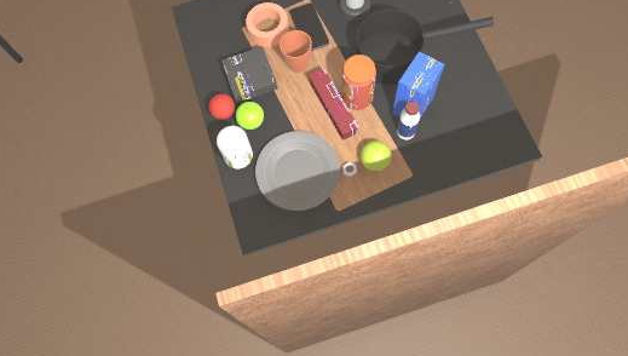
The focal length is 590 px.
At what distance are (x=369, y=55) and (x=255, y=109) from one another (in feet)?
1.147

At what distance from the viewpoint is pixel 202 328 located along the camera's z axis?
2082 millimetres

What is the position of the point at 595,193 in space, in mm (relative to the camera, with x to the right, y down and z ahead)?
(457, 24, 994)

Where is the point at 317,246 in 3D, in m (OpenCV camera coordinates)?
(0.011, 0.247, 2.165)

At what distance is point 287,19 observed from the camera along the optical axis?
157.5 cm

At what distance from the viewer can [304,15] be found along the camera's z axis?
63.74 inches

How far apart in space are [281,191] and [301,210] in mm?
73

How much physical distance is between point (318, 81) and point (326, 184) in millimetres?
272

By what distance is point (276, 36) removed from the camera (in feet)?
5.129

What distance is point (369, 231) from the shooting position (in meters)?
2.177

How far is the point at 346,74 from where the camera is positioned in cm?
139.3

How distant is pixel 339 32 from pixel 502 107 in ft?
1.544

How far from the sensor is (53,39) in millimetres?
2501

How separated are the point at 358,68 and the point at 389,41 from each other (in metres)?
0.237

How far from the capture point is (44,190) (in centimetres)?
227.1

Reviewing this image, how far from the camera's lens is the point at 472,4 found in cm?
247.9

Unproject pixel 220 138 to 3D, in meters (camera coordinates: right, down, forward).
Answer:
(-0.223, -0.094, 1.395)
